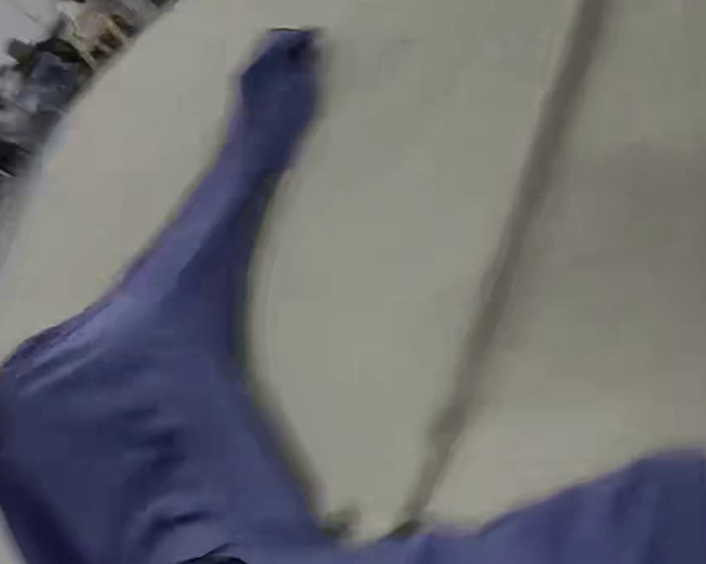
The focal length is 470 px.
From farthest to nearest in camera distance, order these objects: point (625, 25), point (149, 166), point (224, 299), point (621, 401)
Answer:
point (149, 166), point (224, 299), point (625, 25), point (621, 401)

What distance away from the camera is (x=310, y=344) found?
0.815 ft

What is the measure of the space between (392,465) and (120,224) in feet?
1.367

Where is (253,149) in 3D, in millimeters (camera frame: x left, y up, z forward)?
(77, 98, 344)

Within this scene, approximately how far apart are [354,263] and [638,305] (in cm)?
14.4

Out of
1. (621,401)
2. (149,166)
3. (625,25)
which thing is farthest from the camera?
(149,166)

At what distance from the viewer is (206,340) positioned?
0.297m

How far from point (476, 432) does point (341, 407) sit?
0.233 feet

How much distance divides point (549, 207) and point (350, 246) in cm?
10.8

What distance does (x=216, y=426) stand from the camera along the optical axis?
10.36 inches

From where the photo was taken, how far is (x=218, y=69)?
47.6 centimetres

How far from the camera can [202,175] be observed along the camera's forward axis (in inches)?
15.18

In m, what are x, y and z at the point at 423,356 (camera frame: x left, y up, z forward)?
(-0.031, -0.033, 0.204)

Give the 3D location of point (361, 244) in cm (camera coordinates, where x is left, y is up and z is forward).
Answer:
(-0.4, 2.0, 25.2)

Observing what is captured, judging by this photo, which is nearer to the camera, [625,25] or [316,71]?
[625,25]

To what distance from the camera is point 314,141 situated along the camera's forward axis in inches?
12.32

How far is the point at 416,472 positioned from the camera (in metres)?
0.188

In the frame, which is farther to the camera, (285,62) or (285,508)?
(285,62)

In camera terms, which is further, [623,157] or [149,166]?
[149,166]

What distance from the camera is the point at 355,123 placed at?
0.969ft

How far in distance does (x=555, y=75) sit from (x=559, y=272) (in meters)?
0.116

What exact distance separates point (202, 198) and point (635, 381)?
0.321 metres

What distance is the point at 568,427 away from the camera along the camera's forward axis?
0.159 m
